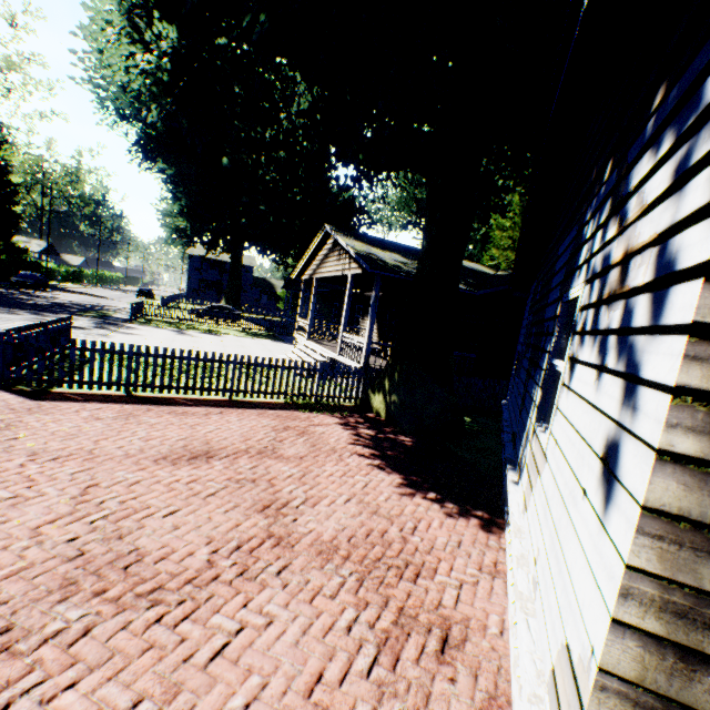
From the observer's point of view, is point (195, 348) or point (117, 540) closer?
point (117, 540)

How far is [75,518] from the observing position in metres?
4.25

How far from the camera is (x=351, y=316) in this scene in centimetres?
2697

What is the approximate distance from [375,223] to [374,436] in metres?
37.5

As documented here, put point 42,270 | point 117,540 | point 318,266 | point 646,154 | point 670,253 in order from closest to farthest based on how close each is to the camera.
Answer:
point 670,253, point 646,154, point 117,540, point 318,266, point 42,270

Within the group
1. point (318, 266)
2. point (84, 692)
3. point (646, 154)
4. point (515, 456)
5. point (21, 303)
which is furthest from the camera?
point (21, 303)

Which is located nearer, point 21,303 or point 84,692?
point 84,692

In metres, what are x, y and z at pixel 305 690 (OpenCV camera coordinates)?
(-0.39, 2.62, 2.77)

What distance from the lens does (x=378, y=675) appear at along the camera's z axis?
298 cm

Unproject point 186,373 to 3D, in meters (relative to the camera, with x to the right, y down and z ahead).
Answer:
(-4.48, 0.49, 9.45)

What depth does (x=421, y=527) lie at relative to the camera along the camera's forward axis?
5250 millimetres

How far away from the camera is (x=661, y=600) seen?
1354 mm

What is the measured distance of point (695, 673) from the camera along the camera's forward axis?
52.2 inches

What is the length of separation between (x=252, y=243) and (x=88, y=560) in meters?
50.6

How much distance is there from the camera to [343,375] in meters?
11.2

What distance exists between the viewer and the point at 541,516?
296 centimetres

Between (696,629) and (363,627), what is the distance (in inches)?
114

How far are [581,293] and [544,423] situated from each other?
5.31ft

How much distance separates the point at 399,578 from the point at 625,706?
3.03 m

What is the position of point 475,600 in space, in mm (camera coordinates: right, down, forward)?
(1353, 2762, 3990)

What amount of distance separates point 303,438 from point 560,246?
20.1 feet

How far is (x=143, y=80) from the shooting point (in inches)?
304

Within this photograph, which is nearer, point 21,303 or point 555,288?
point 555,288
